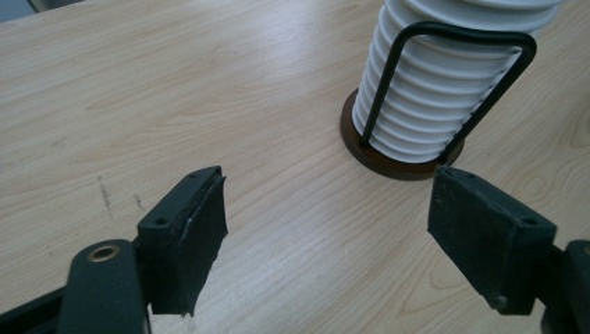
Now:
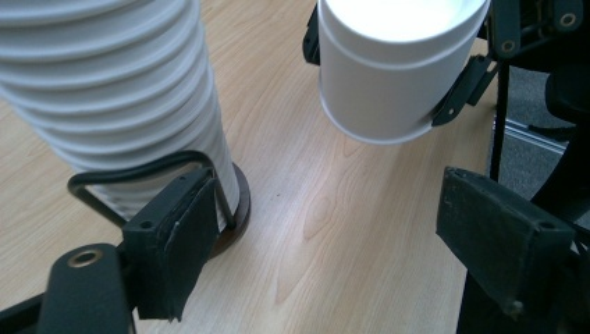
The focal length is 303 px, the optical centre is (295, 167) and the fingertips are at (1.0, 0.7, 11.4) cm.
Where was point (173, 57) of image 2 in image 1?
out of view
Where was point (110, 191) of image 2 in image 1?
[414, 56]
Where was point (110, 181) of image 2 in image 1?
[449, 35]
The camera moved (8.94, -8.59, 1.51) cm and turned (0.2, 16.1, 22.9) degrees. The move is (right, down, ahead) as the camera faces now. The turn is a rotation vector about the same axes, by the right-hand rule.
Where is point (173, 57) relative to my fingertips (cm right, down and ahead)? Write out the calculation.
In image 1: out of view, so can't triangulate
Estimated depth ≈ 12.0 cm
Right of the camera = (x − centre x) × depth ÷ focal length = (173 − 295) × 12.0 ÷ 303 = -4.8 cm
Down from the camera = (y − centre y) × depth ÷ focal length = (57 − 167) × 12.0 ÷ 303 = -4.4 cm
Offset = (right, down, depth) − fingertips = (-4.8, -4.4, 12.0) − (1.0, 0.7, 11.4) = (-5.8, -5.1, 0.6) cm
Between the fingers? no
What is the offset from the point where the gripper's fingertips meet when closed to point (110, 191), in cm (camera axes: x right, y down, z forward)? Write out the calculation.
In image 1: (414, 56)
Lens distortion: small
Without the rotation = (414, 56) rotated by (-0.2, -16.1, -22.9) degrees = (277, 43)
Shift in x = 277 − 110 = 167 px
Pixels from centre = 277 − 295 = -18 px
Depth = (focal length × move right − pixels from centre × move ahead) ÷ shift = (303 × 8.94 − (-18) × 1.51) ÷ 167 = (2708.82 − (-27.18)) ÷ 167 = 2736 ÷ 167 = 16.4 cm
Right of the camera = (x − centre x) × depth ÷ focal length = (110 − 295) × 16.4 ÷ 303 = -10.0 cm
Down from the camera = (y − centre y) × depth ÷ focal length = (191 − 167) × 16.4 ÷ 303 = 1.3 cm
Offset = (right, down, depth) − fingertips = (-10.0, 1.3, 16.4) − (1.0, 0.7, 11.4) = (-11.0, 0.6, 5.0) cm
Between the fingers? no
